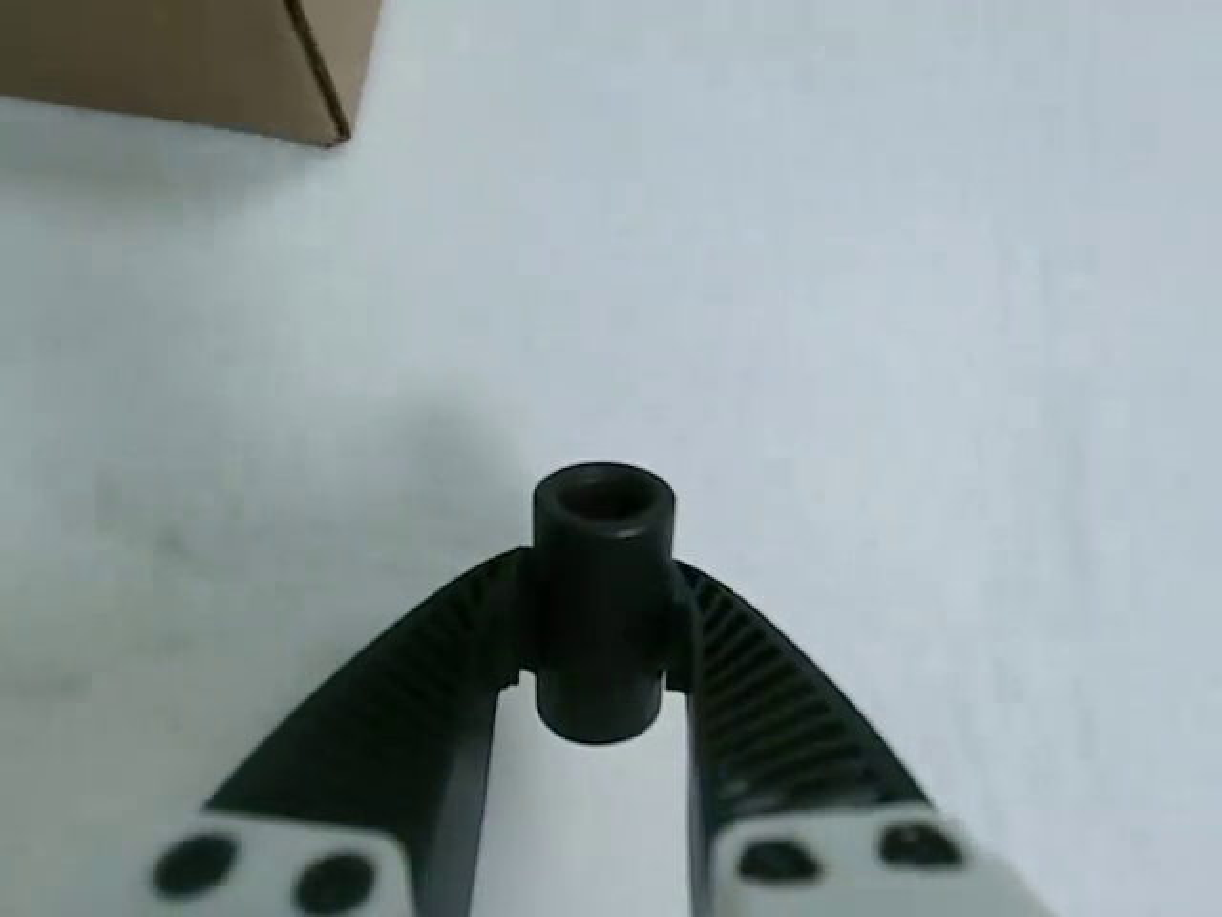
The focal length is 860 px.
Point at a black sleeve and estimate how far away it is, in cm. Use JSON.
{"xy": [602, 600], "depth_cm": 11.9}
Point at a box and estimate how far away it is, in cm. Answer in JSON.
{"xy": [193, 58], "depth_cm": 16.9}
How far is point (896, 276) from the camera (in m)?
0.192
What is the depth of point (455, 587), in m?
0.122
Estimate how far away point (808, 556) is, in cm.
17.4
